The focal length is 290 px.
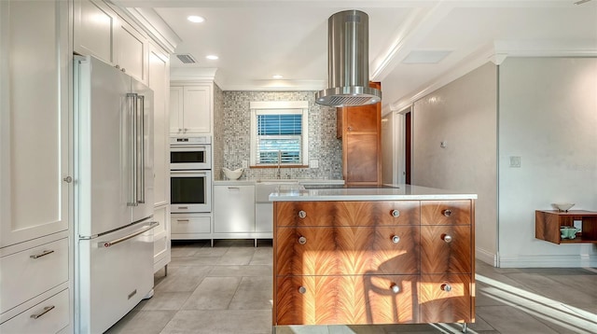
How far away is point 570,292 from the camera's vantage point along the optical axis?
2584 millimetres

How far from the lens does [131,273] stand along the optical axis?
214cm

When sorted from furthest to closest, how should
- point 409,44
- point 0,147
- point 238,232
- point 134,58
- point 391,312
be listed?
point 238,232 > point 409,44 > point 134,58 > point 391,312 > point 0,147

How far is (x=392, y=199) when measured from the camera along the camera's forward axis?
184 centimetres

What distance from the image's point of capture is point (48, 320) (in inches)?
61.0

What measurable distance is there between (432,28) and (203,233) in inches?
146

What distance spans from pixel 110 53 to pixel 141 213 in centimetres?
120

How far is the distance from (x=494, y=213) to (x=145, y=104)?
3.69m

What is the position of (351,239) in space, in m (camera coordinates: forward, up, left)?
(1.86, -0.46, -0.33)

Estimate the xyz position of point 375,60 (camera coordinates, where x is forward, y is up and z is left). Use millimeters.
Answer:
(3822, 1392, -1003)

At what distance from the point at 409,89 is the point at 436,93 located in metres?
0.60

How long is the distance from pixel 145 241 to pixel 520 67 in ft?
13.6

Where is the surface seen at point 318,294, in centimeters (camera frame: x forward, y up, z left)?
(184, -80, -13)

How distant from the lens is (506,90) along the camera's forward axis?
3236 mm

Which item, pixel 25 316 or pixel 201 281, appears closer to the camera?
pixel 25 316

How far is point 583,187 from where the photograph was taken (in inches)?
127

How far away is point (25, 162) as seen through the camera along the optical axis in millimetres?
1437

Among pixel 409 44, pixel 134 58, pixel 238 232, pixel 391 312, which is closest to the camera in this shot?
pixel 391 312

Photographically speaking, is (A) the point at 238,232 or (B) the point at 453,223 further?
(A) the point at 238,232

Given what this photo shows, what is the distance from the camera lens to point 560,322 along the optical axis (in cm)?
207

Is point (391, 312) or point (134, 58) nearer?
point (391, 312)

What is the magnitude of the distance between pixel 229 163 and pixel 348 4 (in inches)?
126

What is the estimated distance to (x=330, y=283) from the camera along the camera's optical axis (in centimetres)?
184
